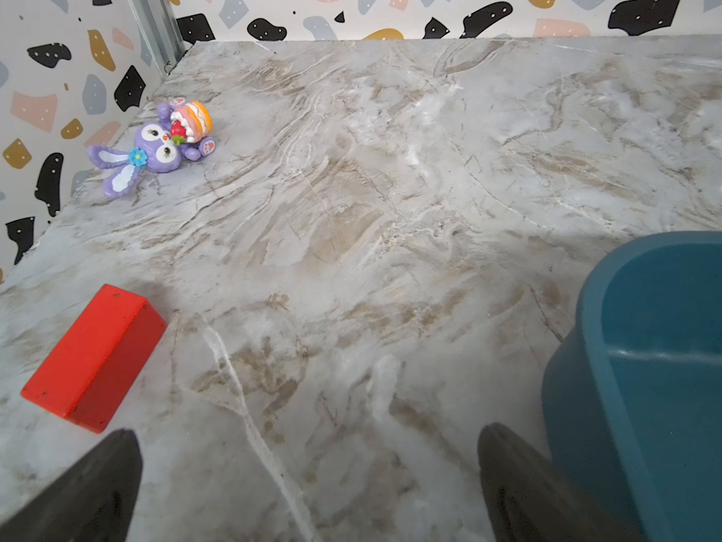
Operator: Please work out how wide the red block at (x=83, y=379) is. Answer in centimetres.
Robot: 3.9 cm, roughly.
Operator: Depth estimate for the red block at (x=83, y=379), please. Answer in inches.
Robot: The depth is 6.2 in.
